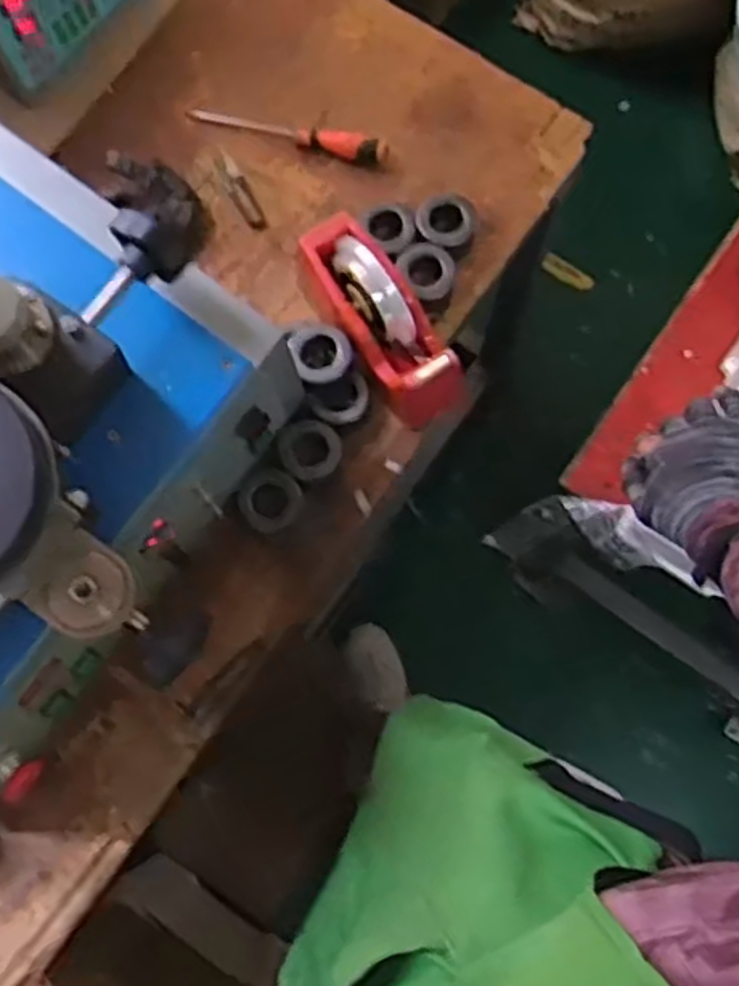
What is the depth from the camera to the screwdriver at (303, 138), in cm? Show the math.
Edges: (186, 113), (386, 154)
Physical size across the view ≈ 22.0 cm
Apparent size = √((386 − 186)² + (154 − 113)²) = 204 px
Focal length ≈ 940 px
Depth = focal length × physical size ÷ apparent size = 940 × 22.0 ÷ 204 = 101.4 cm
